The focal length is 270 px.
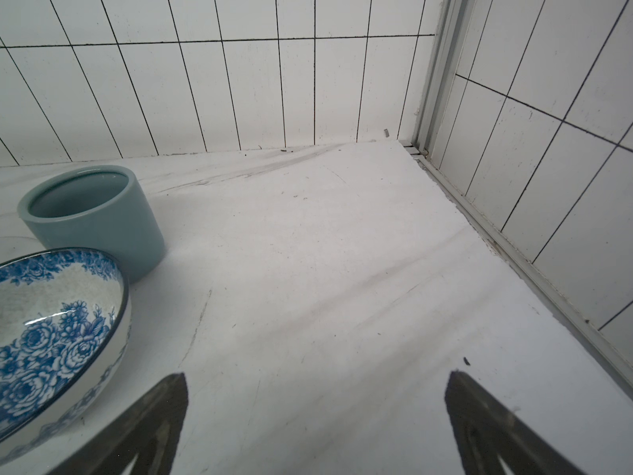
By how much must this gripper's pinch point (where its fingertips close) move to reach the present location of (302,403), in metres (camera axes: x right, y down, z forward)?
(-0.009, 0.043, 0.066)

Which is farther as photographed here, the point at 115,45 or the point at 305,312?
the point at 115,45

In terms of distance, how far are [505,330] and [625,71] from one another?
22.7cm

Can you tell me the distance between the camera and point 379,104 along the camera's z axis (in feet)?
1.524

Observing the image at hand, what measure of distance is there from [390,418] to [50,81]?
21.98 inches

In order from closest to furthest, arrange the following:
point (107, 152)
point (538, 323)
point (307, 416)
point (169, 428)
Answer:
point (169, 428) < point (307, 416) < point (538, 323) < point (107, 152)

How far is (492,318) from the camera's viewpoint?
0.673 feet

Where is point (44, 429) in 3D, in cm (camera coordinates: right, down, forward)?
(-12.4, 8.2, 12.1)

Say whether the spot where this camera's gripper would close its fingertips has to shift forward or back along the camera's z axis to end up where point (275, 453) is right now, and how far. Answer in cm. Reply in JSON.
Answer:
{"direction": "forward", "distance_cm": 4.9}

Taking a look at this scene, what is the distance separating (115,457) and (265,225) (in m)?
0.237

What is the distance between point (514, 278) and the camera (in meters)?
0.236

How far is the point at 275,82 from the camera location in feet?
1.369

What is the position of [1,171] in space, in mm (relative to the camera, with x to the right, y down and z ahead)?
(-471, -91, 399)

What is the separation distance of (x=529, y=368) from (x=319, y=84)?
1.394ft

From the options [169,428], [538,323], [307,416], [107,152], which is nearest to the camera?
[169,428]

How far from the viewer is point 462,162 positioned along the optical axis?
1.356 feet

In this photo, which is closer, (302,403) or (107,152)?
(302,403)

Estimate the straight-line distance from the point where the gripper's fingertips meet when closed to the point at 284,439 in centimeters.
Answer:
7.8

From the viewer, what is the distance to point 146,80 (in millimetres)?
390

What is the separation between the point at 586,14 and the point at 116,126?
0.586 m

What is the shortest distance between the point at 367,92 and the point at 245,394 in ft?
1.469

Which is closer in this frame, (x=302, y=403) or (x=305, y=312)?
(x=302, y=403)

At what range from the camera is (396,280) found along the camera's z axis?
0.234m

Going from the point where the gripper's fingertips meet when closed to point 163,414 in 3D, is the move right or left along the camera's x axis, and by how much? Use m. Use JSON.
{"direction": "left", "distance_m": 0.047}

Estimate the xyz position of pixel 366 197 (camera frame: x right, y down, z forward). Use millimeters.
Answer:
(63, -47, 334)

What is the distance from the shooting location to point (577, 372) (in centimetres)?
17.5

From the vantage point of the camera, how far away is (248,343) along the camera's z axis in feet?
0.624
